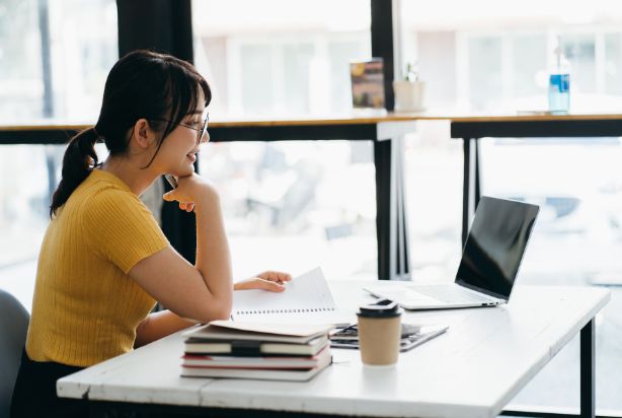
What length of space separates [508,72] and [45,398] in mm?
2357

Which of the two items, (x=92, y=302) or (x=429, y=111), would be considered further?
(x=429, y=111)

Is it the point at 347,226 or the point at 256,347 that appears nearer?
the point at 256,347

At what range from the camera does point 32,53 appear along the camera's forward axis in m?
4.30

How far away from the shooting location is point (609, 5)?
3.48m

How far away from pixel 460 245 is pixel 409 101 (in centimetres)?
58

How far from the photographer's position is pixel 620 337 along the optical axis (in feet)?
11.3

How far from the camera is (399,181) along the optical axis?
146 inches

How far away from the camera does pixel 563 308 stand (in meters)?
2.05

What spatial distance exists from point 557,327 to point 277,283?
629 mm

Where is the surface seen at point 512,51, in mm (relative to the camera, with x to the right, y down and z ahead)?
(753, -590, 3621)

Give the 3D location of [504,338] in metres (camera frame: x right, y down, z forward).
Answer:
(0.36, 0.24, 1.81)

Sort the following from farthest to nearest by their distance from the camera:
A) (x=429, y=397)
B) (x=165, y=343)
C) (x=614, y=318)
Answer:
(x=614, y=318) > (x=165, y=343) > (x=429, y=397)

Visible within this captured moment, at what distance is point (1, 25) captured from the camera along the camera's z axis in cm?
433

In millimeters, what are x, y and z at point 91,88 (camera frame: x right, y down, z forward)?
(-962, -526, 4238)

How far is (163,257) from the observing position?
1.82m

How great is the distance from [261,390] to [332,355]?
24 cm

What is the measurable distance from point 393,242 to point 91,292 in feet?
6.08

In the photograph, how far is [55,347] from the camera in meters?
1.88

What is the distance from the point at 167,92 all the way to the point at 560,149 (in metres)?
1.94

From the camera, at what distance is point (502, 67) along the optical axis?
3.64 meters

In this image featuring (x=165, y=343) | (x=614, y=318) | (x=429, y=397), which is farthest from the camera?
(x=614, y=318)

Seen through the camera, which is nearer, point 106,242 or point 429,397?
point 429,397
